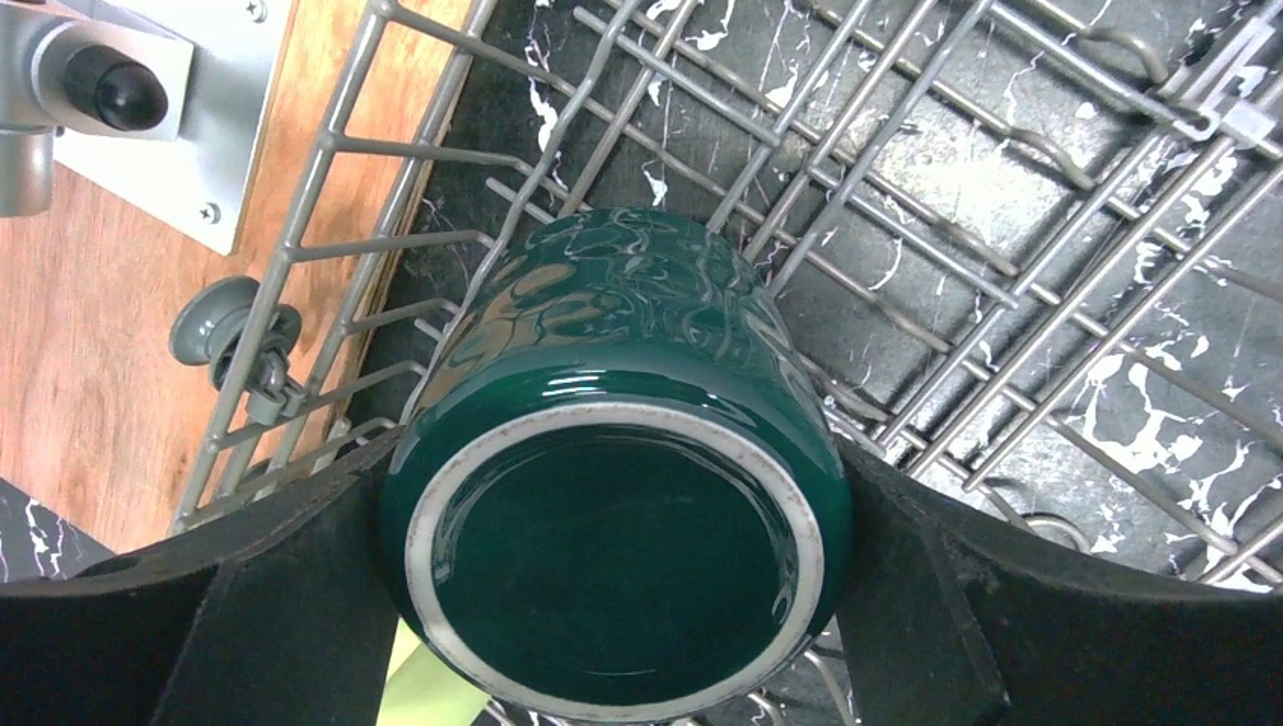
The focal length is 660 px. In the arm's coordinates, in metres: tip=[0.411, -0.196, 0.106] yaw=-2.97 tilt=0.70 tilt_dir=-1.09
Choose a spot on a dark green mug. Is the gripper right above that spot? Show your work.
Dark green mug: pixel (615, 454)
Where the gripper would land: (619, 447)
Offset right in the image ≈ 0.013 m
Offset up in the image ≈ 0.015 m
Image right, in the arm's axes = (cos(yaw), sin(yaw)) = (cos(-2.97), sin(-2.97)) = (-0.985, -0.171)
Image up, in the arm's axes = (-sin(yaw), cos(yaw)) = (0.171, -0.985)
Move = offset right × image right + offset up × image up = 0.013 × (-0.985, -0.171) + 0.015 × (0.171, -0.985) = (-0.010, -0.017) m
New position = tip + move = (0.411, -0.196) + (-0.010, -0.017) = (0.401, -0.213) m
Distance to move = √((-0.010)² + (-0.017)²) = 0.01972 m
Lined up (within 0.02 m)? 0.01972 < 0.02, so yes
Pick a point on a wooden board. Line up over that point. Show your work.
Wooden board: pixel (91, 331)
Where the gripper would land: (619, 447)
Offset right in the image ≈ -0.254 m
Offset up in the image ≈ 0.005 m
Image right, in the arm's axes = (cos(yaw), sin(yaw)) = (cos(-2.97), sin(-2.97)) = (-0.985, -0.171)
Image up, in the arm's axes = (-sin(yaw), cos(yaw)) = (0.171, -0.985)
Move = offset right × image right + offset up × image up = -0.254 × (-0.985, -0.171) + 0.005 × (0.171, -0.985) = (0.251, 0.039) m
New position = tip + move = (0.411, -0.196) + (0.251, 0.039) = (0.662, -0.157) m
Distance to move = √(0.251² + 0.039²) = 0.254 m
Already lined up (within 0.02 m)? 0.254 ≥ 0.02, so no
